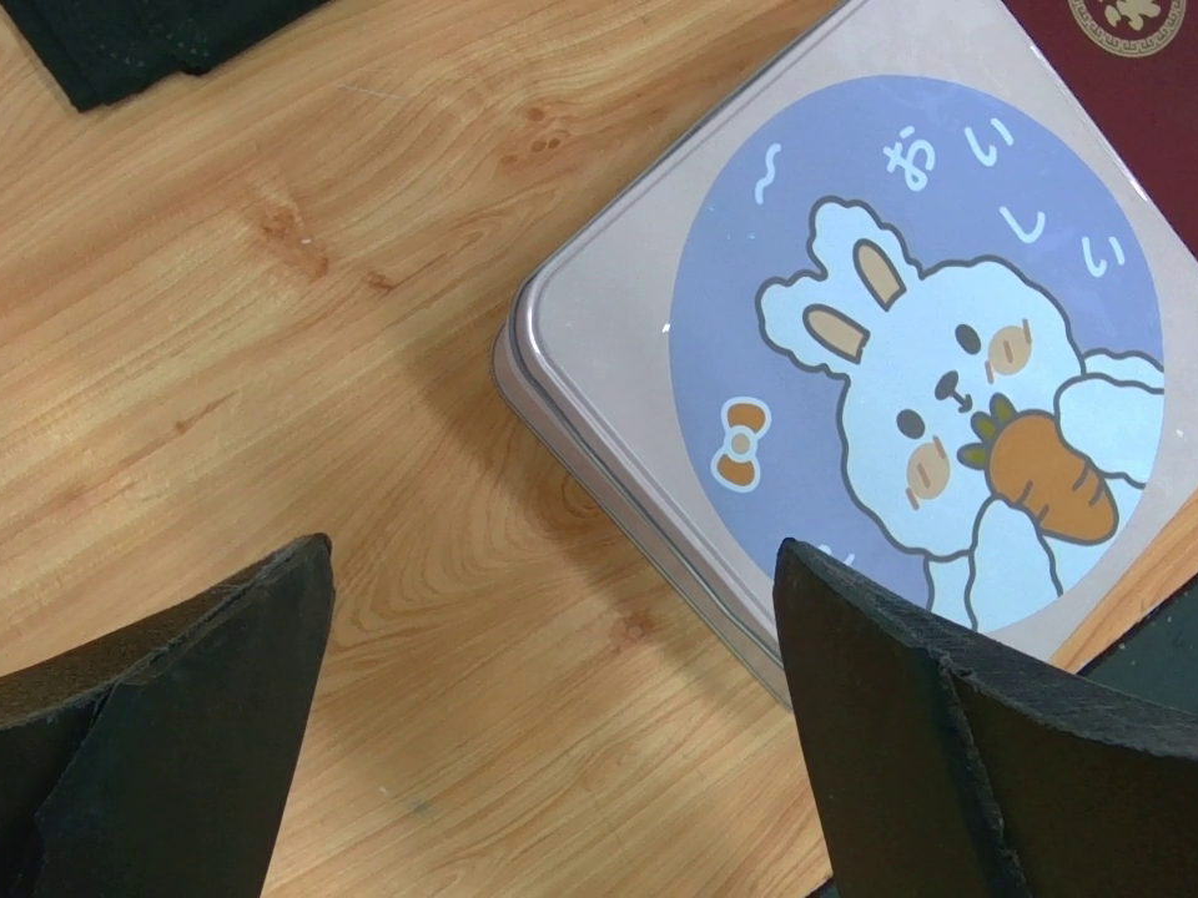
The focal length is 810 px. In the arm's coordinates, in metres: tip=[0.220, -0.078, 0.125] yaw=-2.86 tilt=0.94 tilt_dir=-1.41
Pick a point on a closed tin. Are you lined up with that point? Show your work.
Closed tin: pixel (891, 356)
Spot straight below the gripper: (494, 534)
Offset right in the image ~ 0.105 m
Offset up in the image ~ 0.053 m
Image right, in the arm's axes = (cos(yaw), sin(yaw)) = (cos(-2.86), sin(-2.86)) = (-0.961, -0.278)
Image up, in the arm's axes = (-sin(yaw), cos(yaw)) = (0.278, -0.961)
Move = offset right * image right + offset up * image up = 0.105 * (-0.961, -0.278) + 0.053 * (0.278, -0.961) = (-0.086, -0.080) m
New position = tip + move = (0.220, -0.078) + (-0.086, -0.080) = (0.134, -0.158) m
Distance to move = sqrt((-0.086)**2 + (-0.080)**2) = 0.117 m
Lined up (within 0.02 m)? 0.117 >= 0.02, so no
